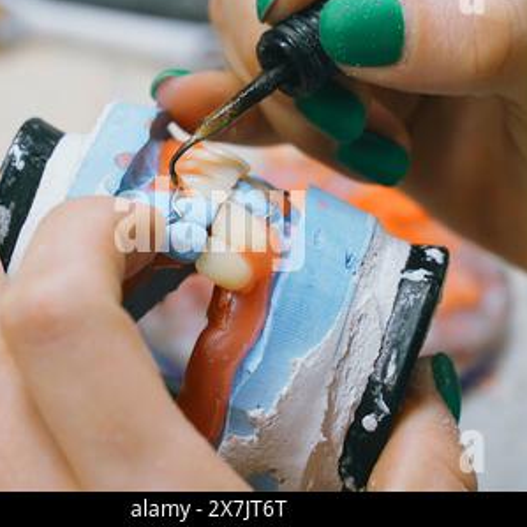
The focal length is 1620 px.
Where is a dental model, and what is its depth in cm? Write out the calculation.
Pixel: (268, 295)
Endpoints: (29, 122), (392, 418)
Apparent span = sqrt((392 - 29)^2 + (418 - 122)^2) = 468 px
Real span: about 7.8 cm
Distance from the camera = focal length * real span / apparent span = 1620 * 7.8 / 468 = 27.0 cm
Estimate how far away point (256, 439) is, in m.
0.265
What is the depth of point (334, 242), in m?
0.274
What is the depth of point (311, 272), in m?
0.268
